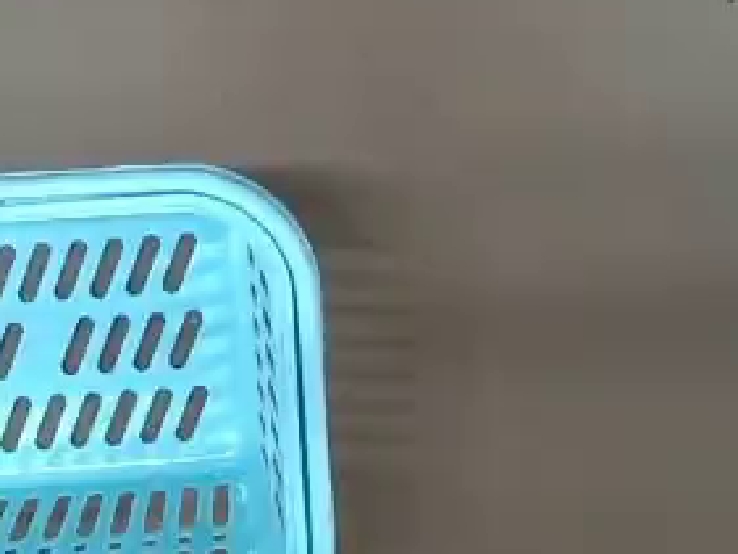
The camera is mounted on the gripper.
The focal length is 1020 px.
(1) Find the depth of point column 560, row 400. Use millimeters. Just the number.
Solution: 650
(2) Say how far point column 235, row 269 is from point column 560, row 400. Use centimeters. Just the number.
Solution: 21.8
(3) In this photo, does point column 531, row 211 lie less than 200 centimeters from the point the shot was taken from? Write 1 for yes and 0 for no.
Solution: 1
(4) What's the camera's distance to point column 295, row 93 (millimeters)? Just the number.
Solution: 597
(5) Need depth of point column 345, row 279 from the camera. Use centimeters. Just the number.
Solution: 62.1
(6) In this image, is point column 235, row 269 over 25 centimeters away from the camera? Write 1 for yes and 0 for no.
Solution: 1
